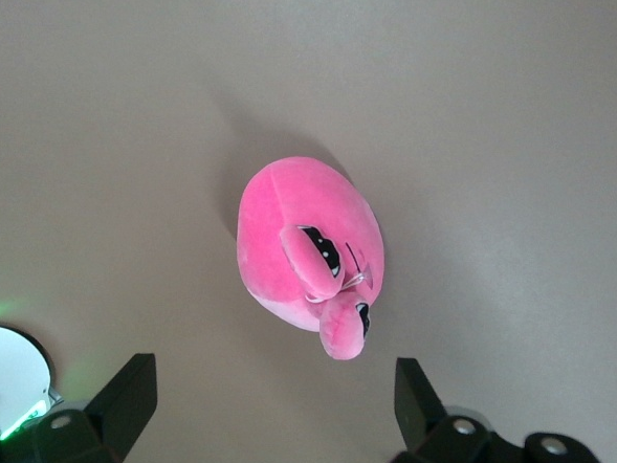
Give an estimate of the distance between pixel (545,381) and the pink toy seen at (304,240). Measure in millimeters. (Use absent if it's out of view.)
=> Approx. 427mm
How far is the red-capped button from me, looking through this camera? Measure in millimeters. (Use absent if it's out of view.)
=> absent
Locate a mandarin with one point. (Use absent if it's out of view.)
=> absent
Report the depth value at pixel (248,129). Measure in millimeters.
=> Approx. 458mm
